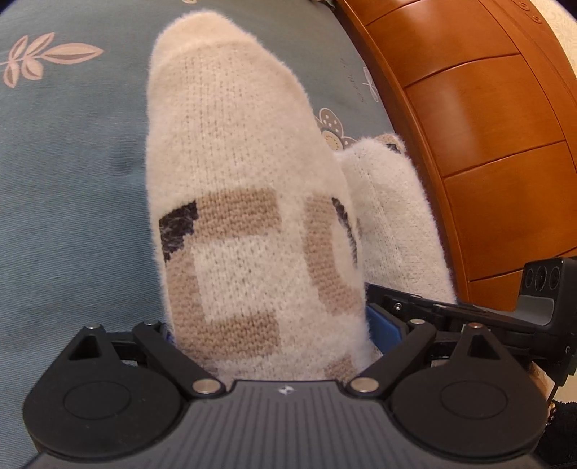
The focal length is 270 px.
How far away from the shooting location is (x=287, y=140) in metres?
0.103

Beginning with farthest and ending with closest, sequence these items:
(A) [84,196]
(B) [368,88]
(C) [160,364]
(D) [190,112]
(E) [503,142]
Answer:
1. (B) [368,88]
2. (E) [503,142]
3. (A) [84,196]
4. (D) [190,112]
5. (C) [160,364]

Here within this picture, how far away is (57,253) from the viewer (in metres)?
0.131

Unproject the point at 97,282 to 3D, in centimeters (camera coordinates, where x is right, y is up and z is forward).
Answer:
(-12.7, -2.6, 14.8)

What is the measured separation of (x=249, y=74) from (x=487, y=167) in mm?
609

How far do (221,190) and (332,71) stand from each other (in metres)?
0.499

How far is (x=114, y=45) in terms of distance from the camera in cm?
17.0

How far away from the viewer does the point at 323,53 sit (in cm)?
45.5

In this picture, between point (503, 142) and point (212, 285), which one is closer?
point (212, 285)

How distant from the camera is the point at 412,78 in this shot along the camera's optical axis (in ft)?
1.780

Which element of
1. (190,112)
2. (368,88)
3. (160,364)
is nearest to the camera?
(160,364)

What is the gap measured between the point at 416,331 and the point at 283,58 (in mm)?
418

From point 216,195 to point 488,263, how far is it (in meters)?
0.642

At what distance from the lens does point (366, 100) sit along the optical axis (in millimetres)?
523

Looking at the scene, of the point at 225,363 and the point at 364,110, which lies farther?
the point at 364,110

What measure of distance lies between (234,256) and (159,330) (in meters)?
0.047

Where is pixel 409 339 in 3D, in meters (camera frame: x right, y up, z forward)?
(0.043, -0.033, 0.082)

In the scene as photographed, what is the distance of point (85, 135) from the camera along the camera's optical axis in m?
0.153

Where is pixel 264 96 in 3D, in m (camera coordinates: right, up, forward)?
(-0.009, 0.061, 0.101)

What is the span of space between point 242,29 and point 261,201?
374 mm

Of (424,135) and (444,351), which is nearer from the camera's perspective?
(444,351)

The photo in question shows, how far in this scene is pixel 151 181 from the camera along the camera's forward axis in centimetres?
9.5

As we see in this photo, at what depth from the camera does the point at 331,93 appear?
0.419m
